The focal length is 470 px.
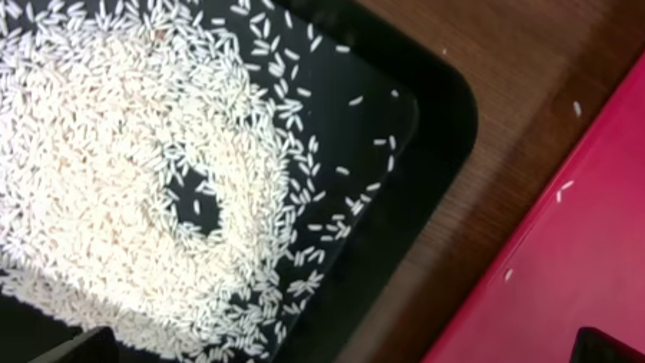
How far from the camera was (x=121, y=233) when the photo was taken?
20.5 cm

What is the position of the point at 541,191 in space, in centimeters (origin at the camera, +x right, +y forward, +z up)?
(10.8, 22.3, -0.5)

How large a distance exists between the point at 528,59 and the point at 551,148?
0.04m

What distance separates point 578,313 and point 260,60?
8.11 inches

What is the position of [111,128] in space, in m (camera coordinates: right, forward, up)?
(-0.086, 0.194, 0.022)

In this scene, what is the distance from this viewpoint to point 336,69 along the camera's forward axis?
197 mm

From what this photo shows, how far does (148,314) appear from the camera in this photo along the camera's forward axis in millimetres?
215

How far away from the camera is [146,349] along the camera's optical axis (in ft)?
0.72

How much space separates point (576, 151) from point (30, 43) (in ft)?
0.79

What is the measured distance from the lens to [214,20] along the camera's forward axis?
0.619ft

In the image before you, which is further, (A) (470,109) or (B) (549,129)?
(B) (549,129)

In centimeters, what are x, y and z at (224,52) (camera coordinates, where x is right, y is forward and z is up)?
(-4.0, 19.2, 5.2)

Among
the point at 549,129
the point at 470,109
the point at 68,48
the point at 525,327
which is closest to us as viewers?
the point at 470,109

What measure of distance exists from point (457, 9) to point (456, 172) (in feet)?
0.25

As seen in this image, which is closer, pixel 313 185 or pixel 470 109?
pixel 470 109

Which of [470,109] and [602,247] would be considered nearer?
[470,109]

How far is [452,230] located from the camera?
22.4 cm

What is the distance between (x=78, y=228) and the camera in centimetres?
20.3

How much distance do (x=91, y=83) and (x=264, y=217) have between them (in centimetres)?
8.8

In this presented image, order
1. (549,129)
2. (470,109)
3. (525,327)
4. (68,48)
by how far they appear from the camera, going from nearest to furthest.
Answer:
(470,109) → (68,48) → (549,129) → (525,327)

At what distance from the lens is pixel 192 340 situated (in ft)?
0.72

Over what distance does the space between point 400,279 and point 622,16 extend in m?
0.16

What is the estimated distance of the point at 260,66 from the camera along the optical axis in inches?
7.65
